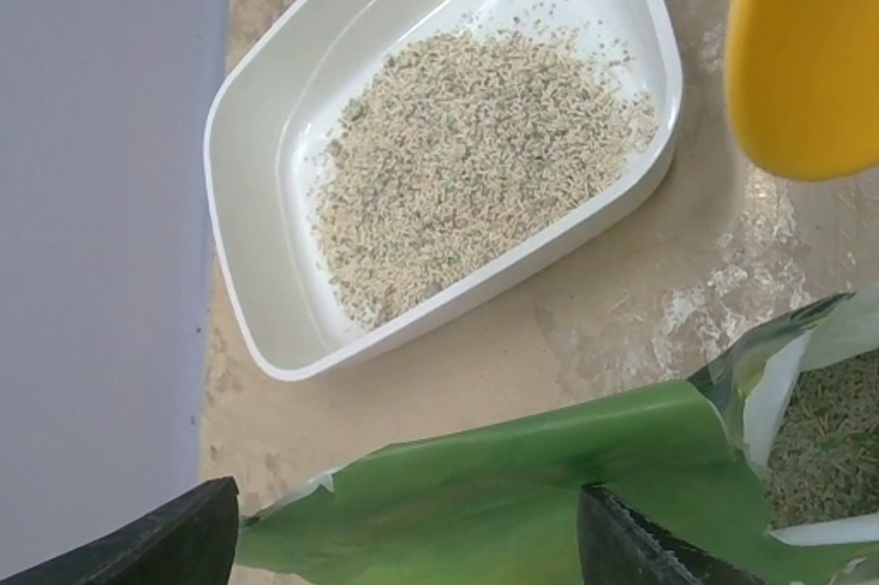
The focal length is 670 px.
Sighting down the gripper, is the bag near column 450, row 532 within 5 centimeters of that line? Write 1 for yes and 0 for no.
1
